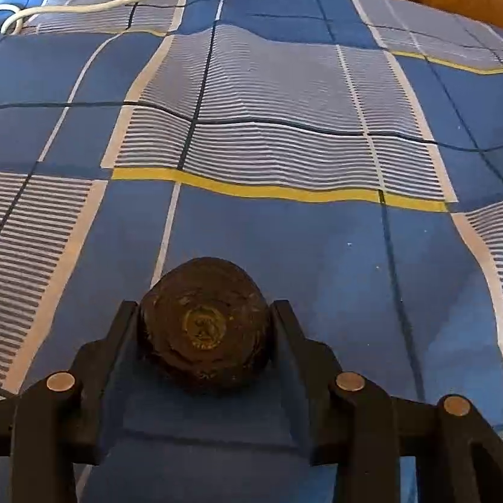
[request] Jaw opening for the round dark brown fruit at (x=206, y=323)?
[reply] 4.0 cm
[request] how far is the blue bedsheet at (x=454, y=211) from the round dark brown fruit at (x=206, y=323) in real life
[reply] 12.8 cm
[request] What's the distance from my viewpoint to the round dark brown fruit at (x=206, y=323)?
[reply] 10.2 cm
